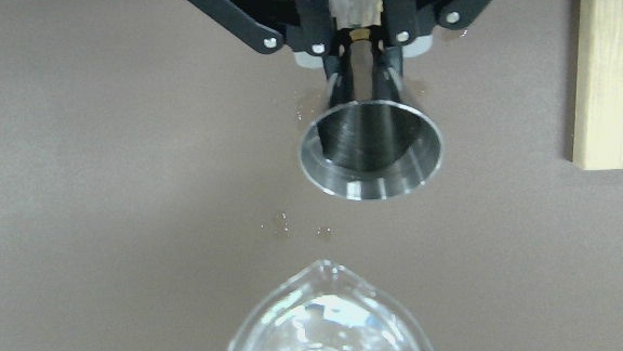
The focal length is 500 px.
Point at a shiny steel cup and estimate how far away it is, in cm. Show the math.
Position in the image: (371, 147)
Edge pixels: (328, 94), (407, 193)
Span in pixels = sqrt((407 - 328)^2 + (193 - 94)^2) = 127 px
Actual span ≈ 4.7 cm
Distance from the camera = focal length * actual span / span in pixels = 500 * 4.7 / 127 = 18.5 cm
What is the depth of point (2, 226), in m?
0.448
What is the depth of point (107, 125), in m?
0.415
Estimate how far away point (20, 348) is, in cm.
47.5
